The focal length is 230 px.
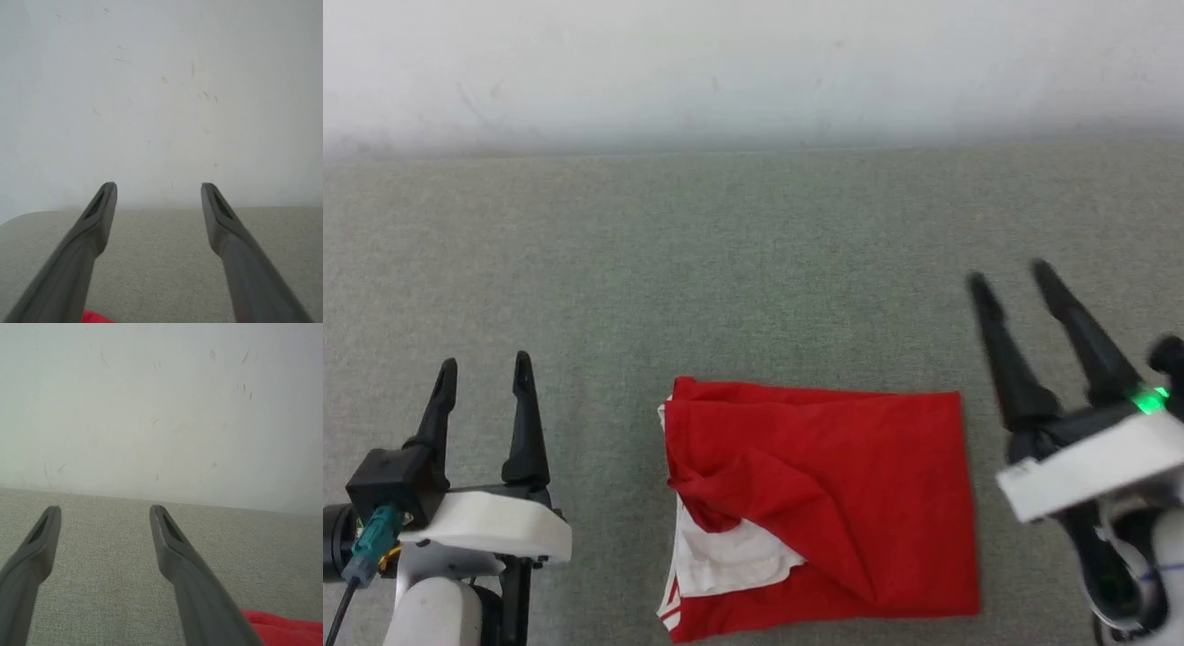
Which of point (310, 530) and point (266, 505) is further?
point (266, 505)

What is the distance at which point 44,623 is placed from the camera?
0.177 metres

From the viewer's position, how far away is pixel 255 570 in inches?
11.78

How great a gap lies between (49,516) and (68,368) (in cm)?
42.6

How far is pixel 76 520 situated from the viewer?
31.8 cm

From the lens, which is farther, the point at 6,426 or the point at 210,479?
the point at 210,479

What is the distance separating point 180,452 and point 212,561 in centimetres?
29.4

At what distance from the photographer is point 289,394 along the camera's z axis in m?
0.515

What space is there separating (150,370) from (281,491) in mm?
442

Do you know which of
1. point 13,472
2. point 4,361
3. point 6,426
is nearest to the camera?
point 4,361

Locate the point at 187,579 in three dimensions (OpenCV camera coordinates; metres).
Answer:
(0.008, 0.030, 0.075)

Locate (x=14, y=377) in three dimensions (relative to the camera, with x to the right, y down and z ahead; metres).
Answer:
(-0.289, -0.215, 0.399)

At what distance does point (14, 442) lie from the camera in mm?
459

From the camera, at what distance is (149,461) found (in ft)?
1.761

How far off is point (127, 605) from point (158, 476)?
373 millimetres

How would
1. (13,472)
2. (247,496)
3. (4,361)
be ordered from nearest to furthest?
(4,361)
(13,472)
(247,496)

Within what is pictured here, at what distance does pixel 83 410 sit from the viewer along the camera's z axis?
455 millimetres

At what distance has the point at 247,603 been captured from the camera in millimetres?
252

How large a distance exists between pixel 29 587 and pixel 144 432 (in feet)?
1.514

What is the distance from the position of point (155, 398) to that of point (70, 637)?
426 millimetres

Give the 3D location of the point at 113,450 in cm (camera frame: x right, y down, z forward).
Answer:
(-10.7, -7.8, 50.8)

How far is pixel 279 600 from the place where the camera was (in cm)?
26.6

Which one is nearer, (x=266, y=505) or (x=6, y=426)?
(x=6, y=426)
